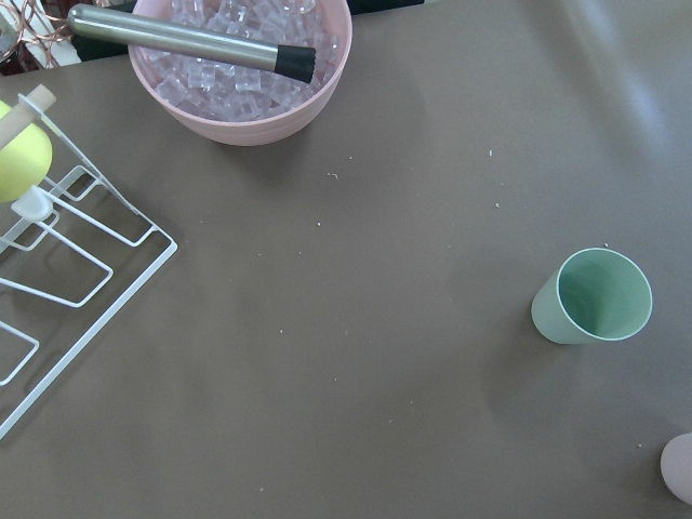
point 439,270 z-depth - 0.487 metres
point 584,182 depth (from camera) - 0.522 metres
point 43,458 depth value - 0.422 metres
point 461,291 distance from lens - 0.481 metres
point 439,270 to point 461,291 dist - 0.028 metres
